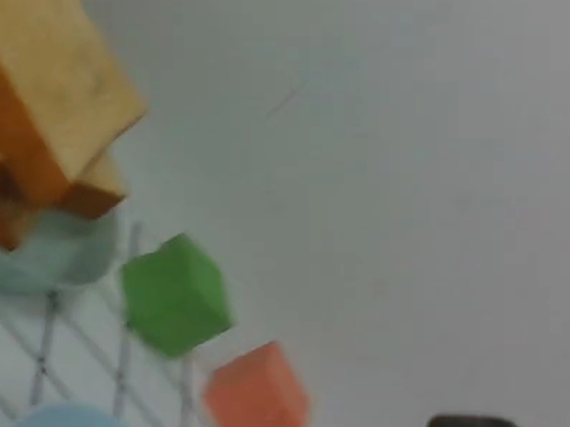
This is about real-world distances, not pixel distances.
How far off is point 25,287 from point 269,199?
191mm

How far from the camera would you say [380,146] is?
0.640 metres

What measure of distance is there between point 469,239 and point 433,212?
2.4 cm

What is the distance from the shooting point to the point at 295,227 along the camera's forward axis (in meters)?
0.660

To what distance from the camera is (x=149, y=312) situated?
585 mm

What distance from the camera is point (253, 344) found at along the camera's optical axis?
0.691 m

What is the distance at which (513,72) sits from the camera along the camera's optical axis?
0.625 metres

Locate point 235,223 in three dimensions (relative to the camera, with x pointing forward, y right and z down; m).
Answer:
(0.656, -0.025, 0.005)

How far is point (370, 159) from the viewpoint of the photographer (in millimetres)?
643

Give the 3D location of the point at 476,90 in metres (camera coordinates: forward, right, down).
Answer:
(0.628, 0.090, -0.059)

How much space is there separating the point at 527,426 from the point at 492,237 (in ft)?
0.394

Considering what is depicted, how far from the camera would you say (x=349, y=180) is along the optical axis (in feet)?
2.128

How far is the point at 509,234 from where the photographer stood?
0.668 metres

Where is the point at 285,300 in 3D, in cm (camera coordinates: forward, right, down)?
(68.1, 0.0, 4.6)

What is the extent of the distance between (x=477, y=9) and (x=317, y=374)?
0.712ft

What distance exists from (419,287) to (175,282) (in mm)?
155

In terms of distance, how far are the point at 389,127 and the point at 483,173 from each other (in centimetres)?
5.3

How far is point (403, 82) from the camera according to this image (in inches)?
24.58
